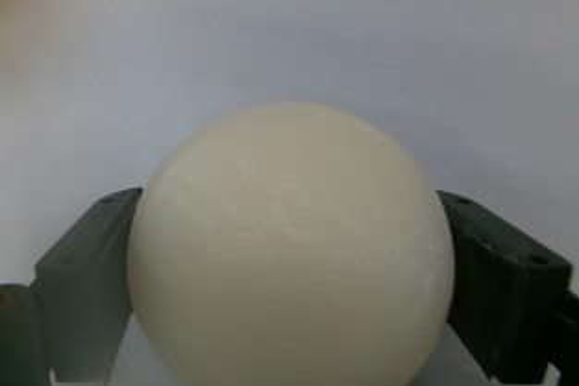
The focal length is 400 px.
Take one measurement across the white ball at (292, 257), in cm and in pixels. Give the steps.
Physical size ~ 5.8 cm
Opposite edges: (130, 257), (452, 257)
Size in pixels = 452 - 130 = 322 px
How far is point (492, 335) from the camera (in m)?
0.069
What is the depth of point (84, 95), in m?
0.140
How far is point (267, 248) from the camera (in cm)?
6.6
